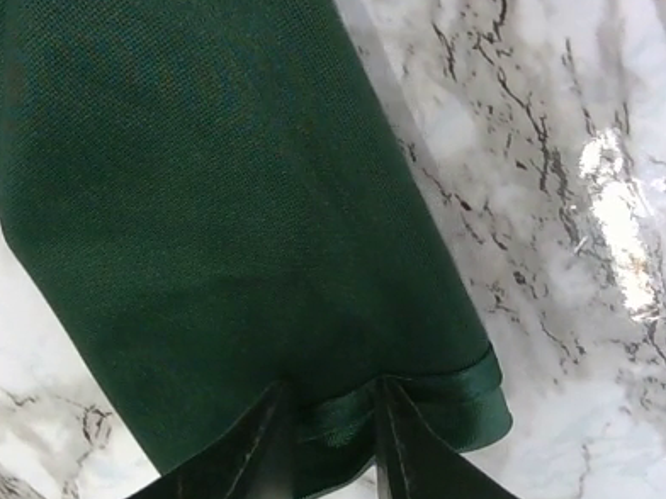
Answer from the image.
Given 200 mm, is the spot at (615, 235) nearer the camera than that? Return a boolean.

True

Given 60 mm, is the spot at (48, 189) nearer the camera than that? Return a boolean.

False

Given 100 mm, is the spot at (338, 184) nearer the camera than that? Return a boolean.

False

Given 300 mm, is the spot at (537, 454) nearer the camera than that? Return a boolean.

True

Given 300 mm, is the spot at (274, 167) nearer the camera than that? Return a boolean.

True

Given 80 mm, is the spot at (77, 216) nearer the camera than that? Return a boolean.

False

Checking: how far is the spot at (102, 477) from my camera right now (millimeters)?

Around 180 mm

